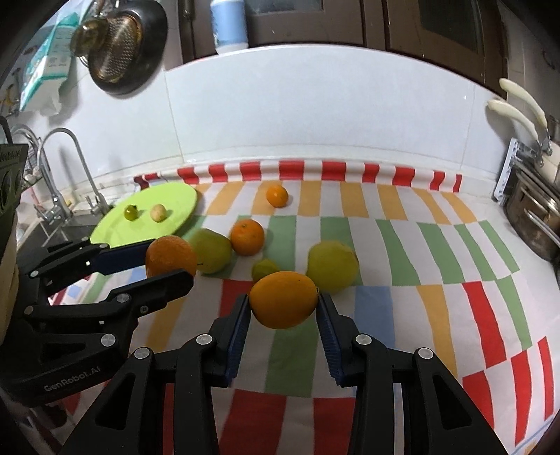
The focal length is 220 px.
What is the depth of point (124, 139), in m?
0.360
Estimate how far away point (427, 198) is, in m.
0.322
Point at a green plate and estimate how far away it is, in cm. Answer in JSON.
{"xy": [115, 231], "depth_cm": 30.3}
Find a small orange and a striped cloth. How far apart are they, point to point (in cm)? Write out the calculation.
Small orange: at (247, 234), depth ≈ 23.2 cm
Striped cloth: at (438, 281), depth ≈ 19.7 cm
Gap in the image plane ≈ 22.2 cm
Depth gap = 23.2 - 19.7 = 3.5 cm
Distance = √(gap in the image plane² + depth gap²) = √(22.2² + 3.5²) = 22.5 cm
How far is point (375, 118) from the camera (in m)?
0.303
